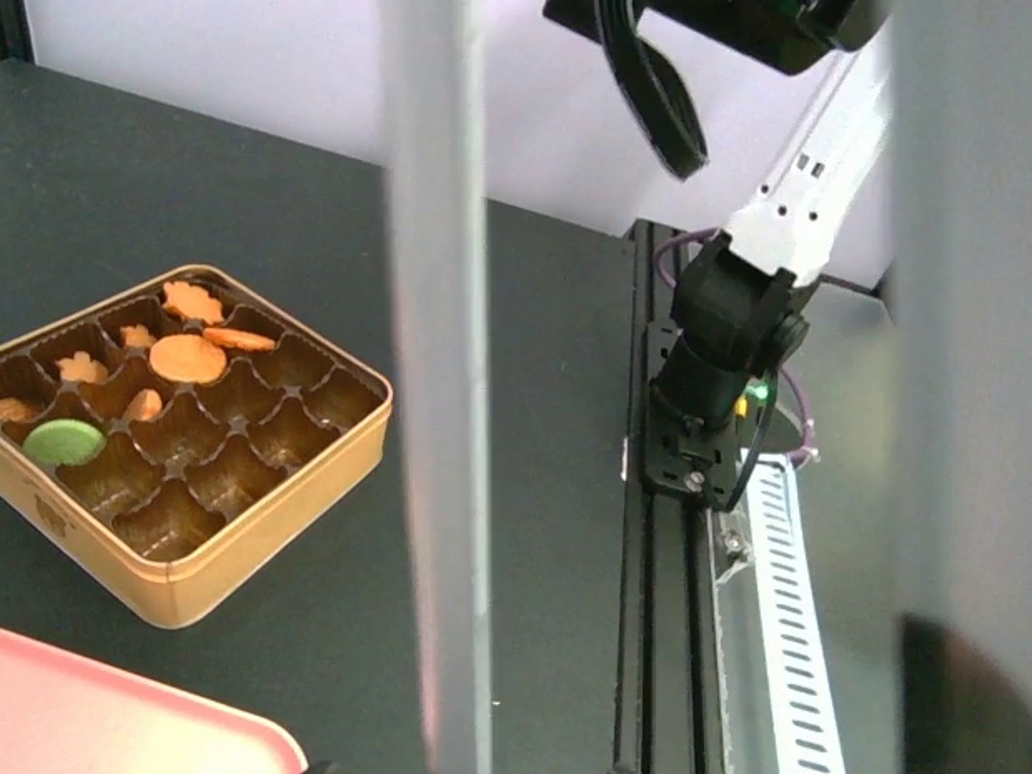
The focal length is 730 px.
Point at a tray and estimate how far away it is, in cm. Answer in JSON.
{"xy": [210, 481], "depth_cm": 38.9}
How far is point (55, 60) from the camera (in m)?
0.82
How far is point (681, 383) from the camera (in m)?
0.54
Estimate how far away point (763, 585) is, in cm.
46.4
